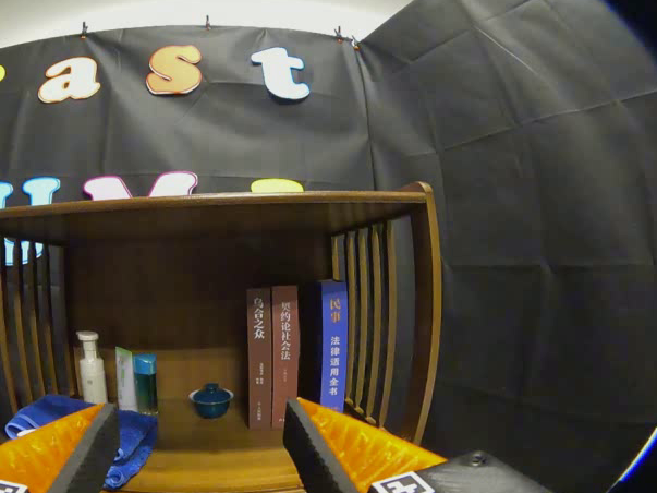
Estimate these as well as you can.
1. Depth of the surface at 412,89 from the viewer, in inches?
The camera is 48.2 in from the surface at 412,89.
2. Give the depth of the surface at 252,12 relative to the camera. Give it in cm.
Around 134.8 cm.
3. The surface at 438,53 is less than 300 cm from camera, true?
yes
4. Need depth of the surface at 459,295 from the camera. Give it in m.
Maybe 0.989 m.
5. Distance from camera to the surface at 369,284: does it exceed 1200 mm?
no
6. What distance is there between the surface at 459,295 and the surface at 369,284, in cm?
54.9 cm
